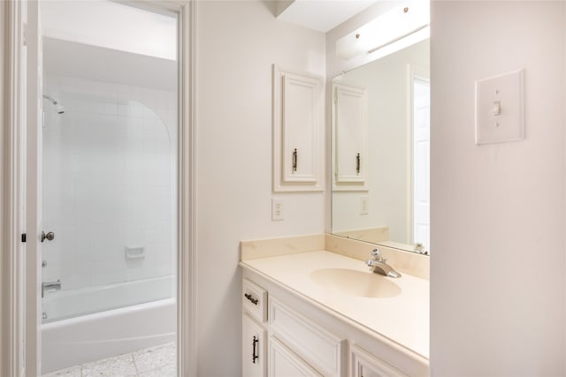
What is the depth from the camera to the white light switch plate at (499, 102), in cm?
47.5
